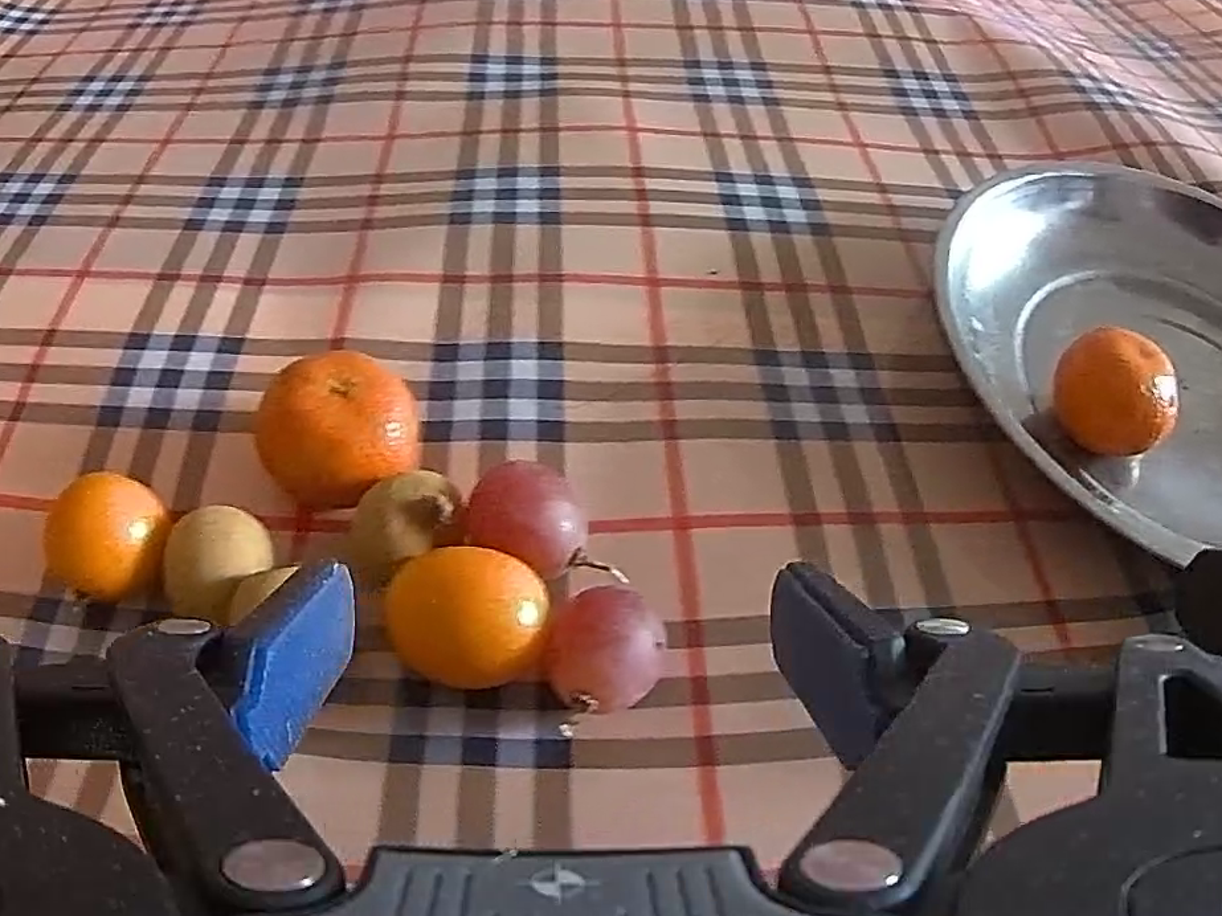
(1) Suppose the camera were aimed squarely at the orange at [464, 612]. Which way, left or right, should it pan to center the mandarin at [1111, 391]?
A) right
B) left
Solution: A)
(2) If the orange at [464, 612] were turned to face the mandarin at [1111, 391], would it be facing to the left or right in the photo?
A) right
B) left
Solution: A)
